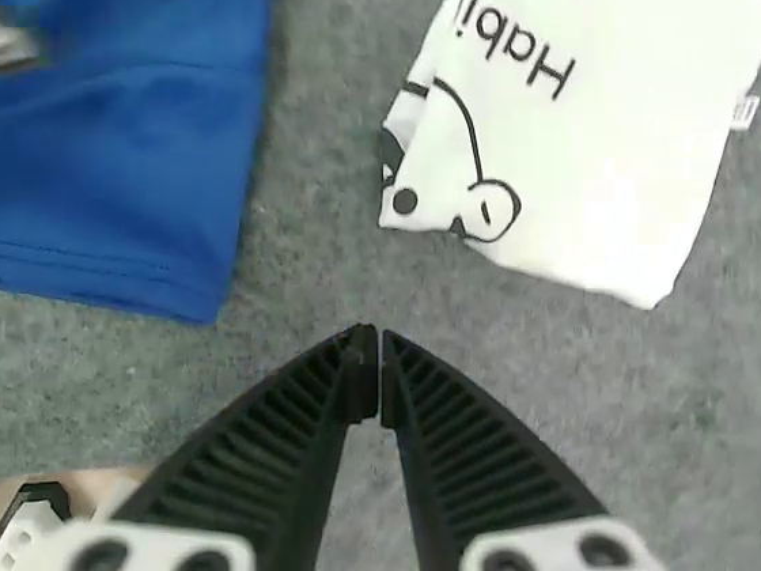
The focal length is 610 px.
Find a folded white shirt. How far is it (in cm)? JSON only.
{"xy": [586, 97], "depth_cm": 26.3}
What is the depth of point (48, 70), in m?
0.227
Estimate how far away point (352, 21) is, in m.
0.259
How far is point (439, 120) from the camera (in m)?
0.248
